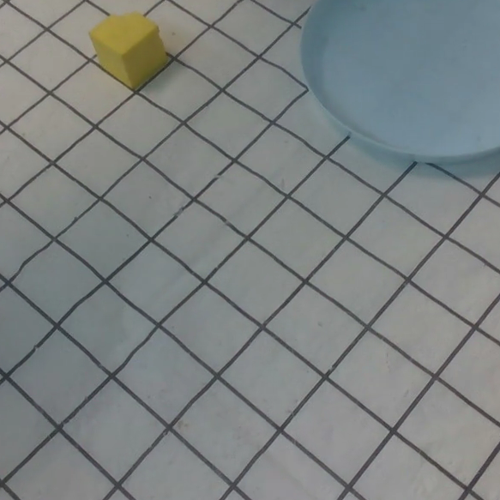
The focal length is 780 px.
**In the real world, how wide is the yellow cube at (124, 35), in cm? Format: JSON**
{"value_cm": 5.1}

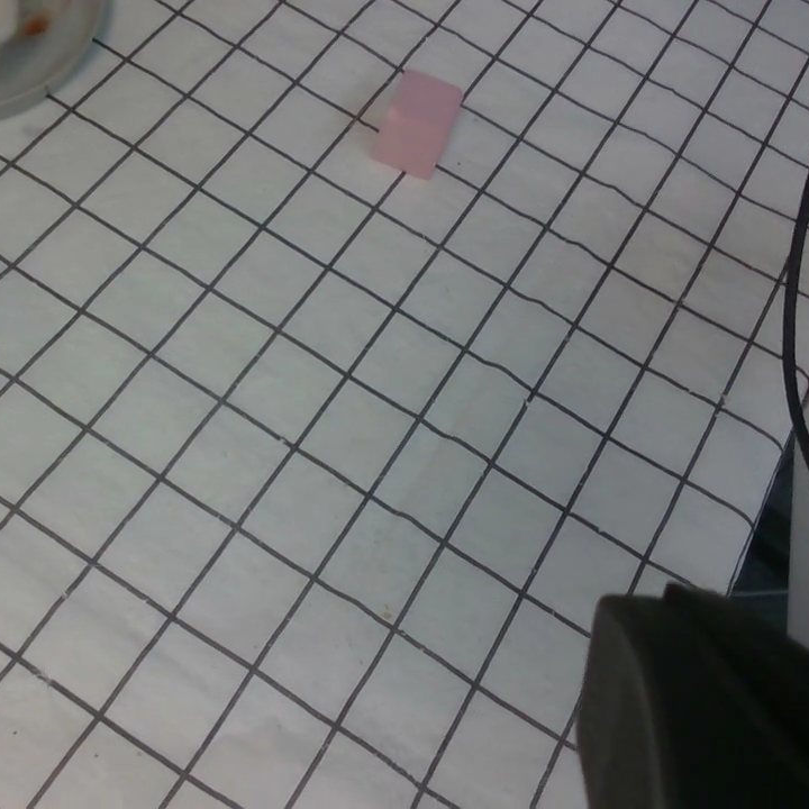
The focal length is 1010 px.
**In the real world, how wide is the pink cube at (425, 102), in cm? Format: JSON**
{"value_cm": 3.3}

